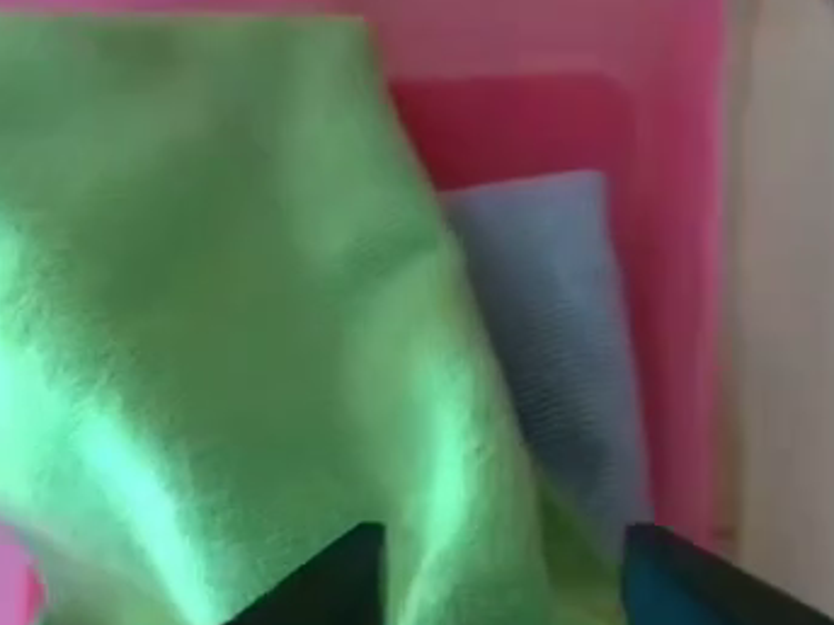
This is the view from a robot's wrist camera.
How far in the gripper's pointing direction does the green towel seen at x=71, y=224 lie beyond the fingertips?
6 centimeters
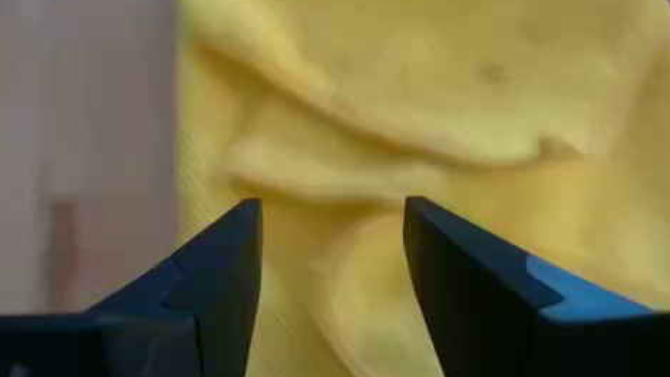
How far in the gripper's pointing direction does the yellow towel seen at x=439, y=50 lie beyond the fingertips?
6 centimeters
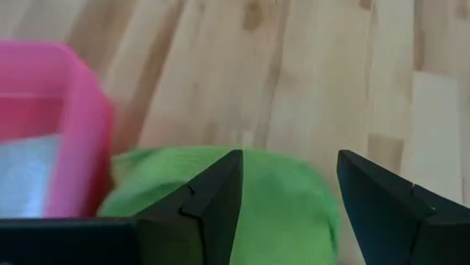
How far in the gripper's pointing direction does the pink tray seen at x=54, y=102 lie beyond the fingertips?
11 centimeters
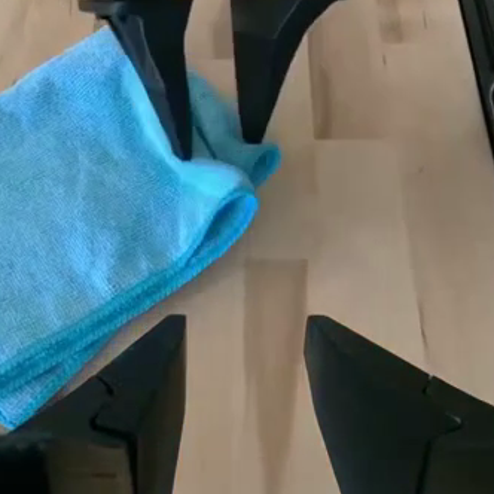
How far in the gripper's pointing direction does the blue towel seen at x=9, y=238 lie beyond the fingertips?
13 centimeters
